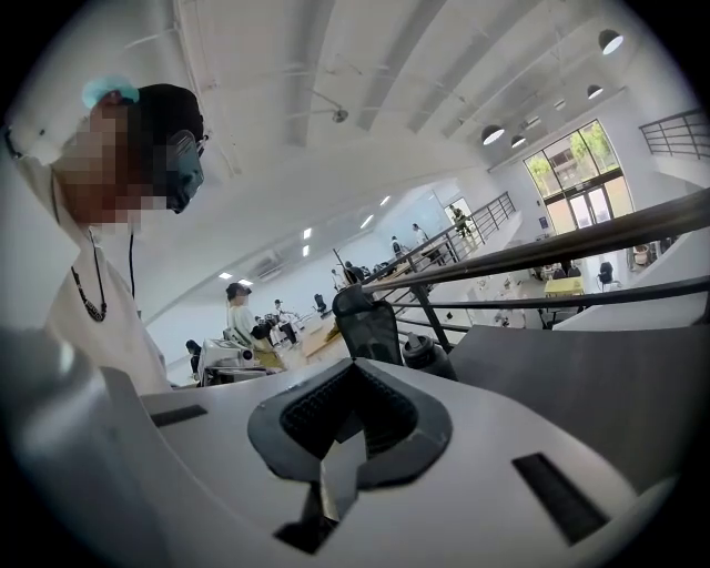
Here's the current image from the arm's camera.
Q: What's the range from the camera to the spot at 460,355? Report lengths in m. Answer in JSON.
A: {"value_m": 0.530}
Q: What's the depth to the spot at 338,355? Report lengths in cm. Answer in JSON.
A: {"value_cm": 131.2}
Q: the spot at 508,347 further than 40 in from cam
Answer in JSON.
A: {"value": false}
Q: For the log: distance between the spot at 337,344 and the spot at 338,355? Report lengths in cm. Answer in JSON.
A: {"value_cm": 13.0}
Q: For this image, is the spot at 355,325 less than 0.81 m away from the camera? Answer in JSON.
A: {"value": false}
